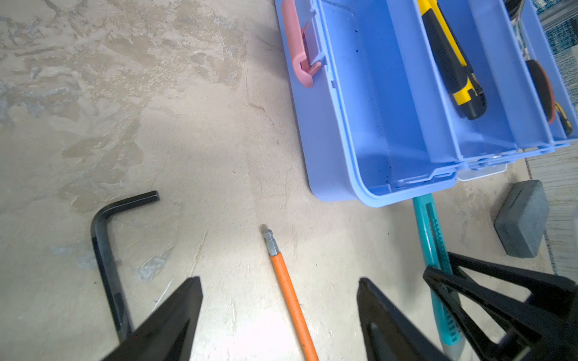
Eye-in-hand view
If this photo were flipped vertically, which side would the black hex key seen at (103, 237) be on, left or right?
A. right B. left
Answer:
B
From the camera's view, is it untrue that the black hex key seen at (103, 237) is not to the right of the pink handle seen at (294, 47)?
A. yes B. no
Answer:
B
